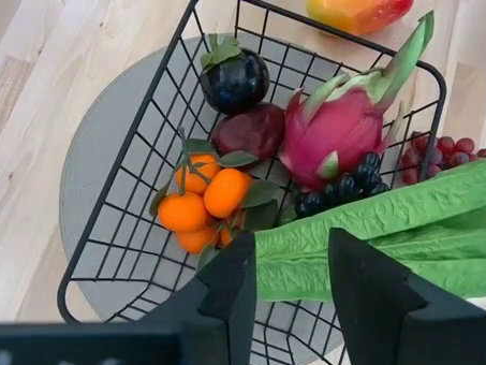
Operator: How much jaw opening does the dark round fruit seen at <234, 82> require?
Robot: My estimate is 63 mm.
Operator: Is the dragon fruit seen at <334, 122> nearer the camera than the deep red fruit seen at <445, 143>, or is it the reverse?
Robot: The closer one is the dragon fruit.
